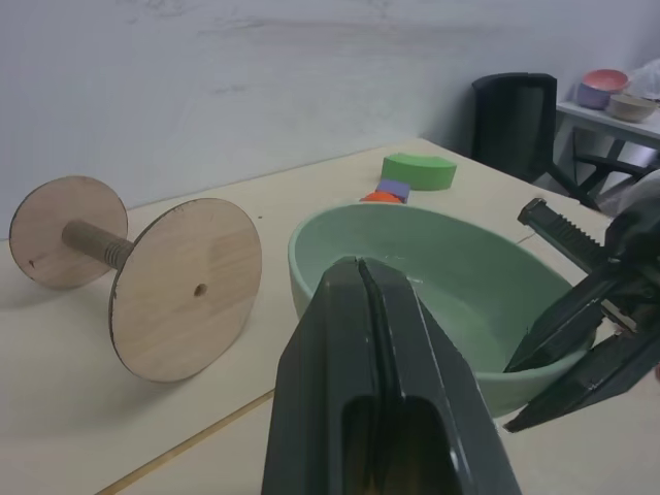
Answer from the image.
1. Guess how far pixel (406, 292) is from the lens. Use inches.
Roughly 2.9 in.
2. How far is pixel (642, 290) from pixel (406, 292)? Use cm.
Just about 15.1 cm.
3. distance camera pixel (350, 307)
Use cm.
It's about 6.9 cm away.
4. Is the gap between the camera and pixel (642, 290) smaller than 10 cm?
No.
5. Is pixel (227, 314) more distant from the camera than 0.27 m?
Yes.
